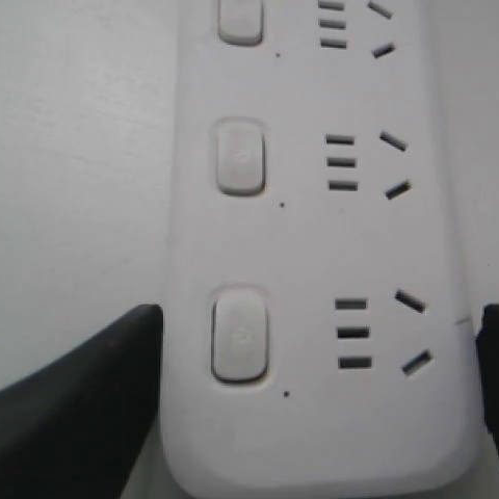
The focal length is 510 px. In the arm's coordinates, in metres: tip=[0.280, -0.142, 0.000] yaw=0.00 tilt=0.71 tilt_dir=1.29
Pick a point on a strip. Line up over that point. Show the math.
Strip: pixel (311, 239)
Where the gripper would land: (326, 362)
Gap right in the picture ≈ -0.006 m
Gap up in the picture ≈ 0.027 m
Picture right, in the arm's axes = (cos(yaw), sin(yaw)) = (cos(0.00), sin(0.00)) = (1.000, 0.000)
Picture up, in the arm's axes = (-sin(yaw), cos(yaw)) = (0.000, 1.000)
Move = gap right × picture right + gap up × picture up = -0.006 × (1.000, 0.000) + 0.027 × (0.000, 1.000) = (-0.006, 0.027) m
Goal = tip + move = (0.280, -0.142) + (-0.006, 0.027) = (0.274, -0.115) m
Length of the move = √((-0.006)² + 0.027²) = 0.028 m
Lined up before moving (within 0.02 m)? 0.028 ≥ 0.02, so no
